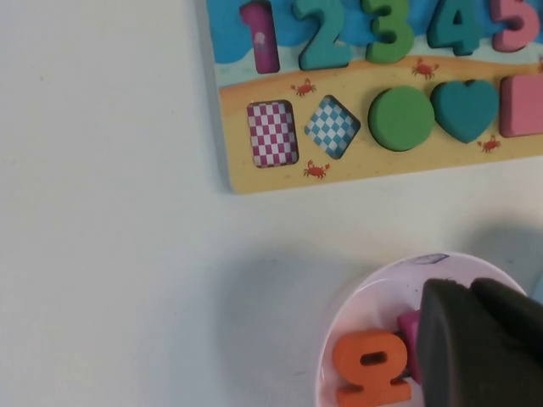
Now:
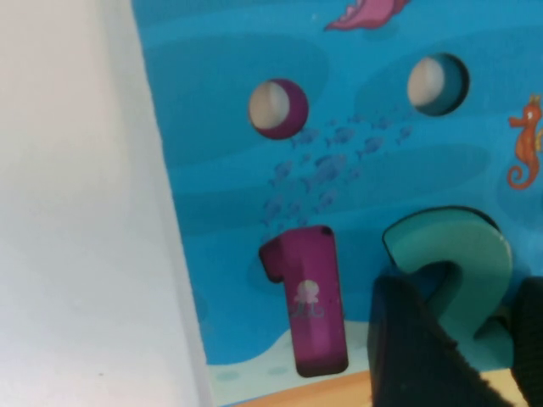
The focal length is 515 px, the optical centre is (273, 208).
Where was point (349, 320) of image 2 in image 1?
[281, 46]
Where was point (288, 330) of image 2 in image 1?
[252, 48]
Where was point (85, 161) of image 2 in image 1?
out of view
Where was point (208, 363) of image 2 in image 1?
[215, 62]
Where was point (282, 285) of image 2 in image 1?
[249, 24]
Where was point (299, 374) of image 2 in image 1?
[258, 72]
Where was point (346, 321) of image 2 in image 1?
[279, 44]
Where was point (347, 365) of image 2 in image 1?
[279, 69]
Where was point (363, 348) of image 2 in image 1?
[287, 59]
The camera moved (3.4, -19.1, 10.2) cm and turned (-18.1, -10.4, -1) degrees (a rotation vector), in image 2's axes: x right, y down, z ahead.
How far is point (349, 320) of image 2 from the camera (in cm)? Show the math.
In image 1: (281, 46)
Lens distortion: small
With the camera's turn undone = (281, 46) rotated by (18.1, 10.4, 1) degrees = (392, -166)
Shift in y = -166 - 320 = -486 px
Pixels from centre = -166 - 208 = -374 px
Depth = (focal length · move down - pixels from centre · move ahead) / shift = (515 · (-19.1) - (-374) · 10.2) / (-486) = (-9836.5 - (-3814.8)) / (-486) = -6021.7 / (-486) = 12.4 cm
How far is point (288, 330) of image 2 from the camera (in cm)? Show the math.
In image 1: (252, 48)
Lens distortion: small
With the camera's turn undone = (252, 48) rotated by (18.1, 10.4, 1) degrees = (356, -160)
Shift in y = -160 - 330 = -490 px
Pixels from centre = -160 - 208 = -368 px
Depth = (focal length · move down - pixels from centre · move ahead) / shift = (515 · (-19.1) - (-368) · 10.2) / (-490) = (-9836.5 - (-3753.6)) / (-490) = -6082.9 / (-490) = 12.4 cm
